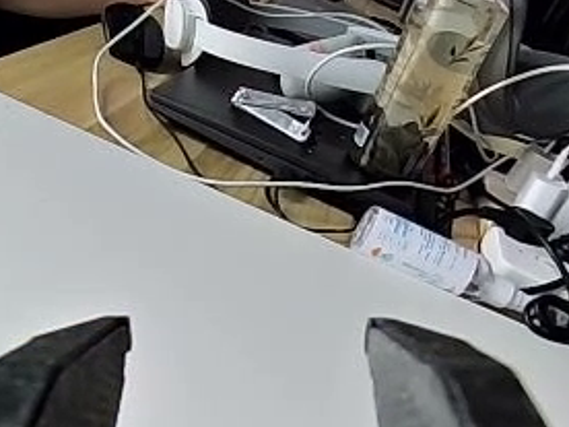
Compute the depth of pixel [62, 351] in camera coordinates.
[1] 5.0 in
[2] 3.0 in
2
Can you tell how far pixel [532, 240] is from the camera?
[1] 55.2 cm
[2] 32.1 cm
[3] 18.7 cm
1
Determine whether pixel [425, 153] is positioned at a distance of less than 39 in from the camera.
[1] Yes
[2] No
1
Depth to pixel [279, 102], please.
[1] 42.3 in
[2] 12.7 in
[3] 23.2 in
3
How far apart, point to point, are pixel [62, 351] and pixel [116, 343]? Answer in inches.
0.5 in
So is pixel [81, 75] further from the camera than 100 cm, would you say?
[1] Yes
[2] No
2
